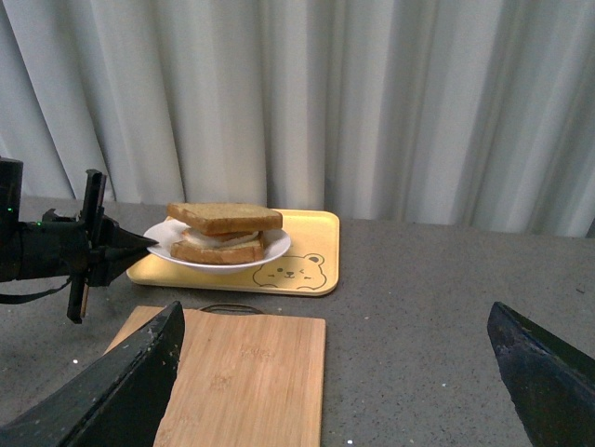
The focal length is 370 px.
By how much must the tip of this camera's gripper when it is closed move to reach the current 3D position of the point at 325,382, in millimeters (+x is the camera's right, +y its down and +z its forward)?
(22, 142, 295)

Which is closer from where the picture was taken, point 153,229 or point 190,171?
point 153,229

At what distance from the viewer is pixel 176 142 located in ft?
2.26

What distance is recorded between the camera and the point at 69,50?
613 millimetres

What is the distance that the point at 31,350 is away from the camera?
0.43 metres

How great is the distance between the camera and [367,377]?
40.0cm

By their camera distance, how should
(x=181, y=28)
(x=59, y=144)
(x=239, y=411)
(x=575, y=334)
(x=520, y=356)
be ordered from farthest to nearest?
(x=59, y=144)
(x=181, y=28)
(x=575, y=334)
(x=239, y=411)
(x=520, y=356)

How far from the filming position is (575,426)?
72mm

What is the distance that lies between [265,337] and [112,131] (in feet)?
1.63

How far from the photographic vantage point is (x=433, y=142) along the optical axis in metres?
0.64

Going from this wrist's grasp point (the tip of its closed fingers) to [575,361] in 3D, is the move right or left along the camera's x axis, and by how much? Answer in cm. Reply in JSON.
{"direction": "right", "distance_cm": 4.8}

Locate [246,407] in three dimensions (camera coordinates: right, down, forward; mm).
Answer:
(-49, 170, 350)

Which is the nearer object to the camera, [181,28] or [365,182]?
[181,28]

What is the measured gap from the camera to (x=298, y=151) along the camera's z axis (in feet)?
2.16

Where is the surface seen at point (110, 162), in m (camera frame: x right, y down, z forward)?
(-0.369, -0.129, 0.723)

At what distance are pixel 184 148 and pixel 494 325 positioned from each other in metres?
0.67

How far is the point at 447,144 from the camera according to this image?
0.63 m

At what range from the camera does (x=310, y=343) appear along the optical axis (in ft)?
1.36

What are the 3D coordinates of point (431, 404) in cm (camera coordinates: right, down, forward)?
(13.5, 17.8, 37.2)

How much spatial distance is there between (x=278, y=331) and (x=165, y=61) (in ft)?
1.57

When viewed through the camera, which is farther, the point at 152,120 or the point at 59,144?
the point at 59,144

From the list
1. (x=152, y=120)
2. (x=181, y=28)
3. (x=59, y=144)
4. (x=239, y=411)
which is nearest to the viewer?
(x=239, y=411)

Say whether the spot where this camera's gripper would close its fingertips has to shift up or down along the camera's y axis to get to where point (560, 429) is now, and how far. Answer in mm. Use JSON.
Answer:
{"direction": "down", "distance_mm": 19}

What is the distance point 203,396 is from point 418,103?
0.55 m

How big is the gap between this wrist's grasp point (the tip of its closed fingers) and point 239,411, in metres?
0.30

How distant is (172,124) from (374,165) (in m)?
0.37

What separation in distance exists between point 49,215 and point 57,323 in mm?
162
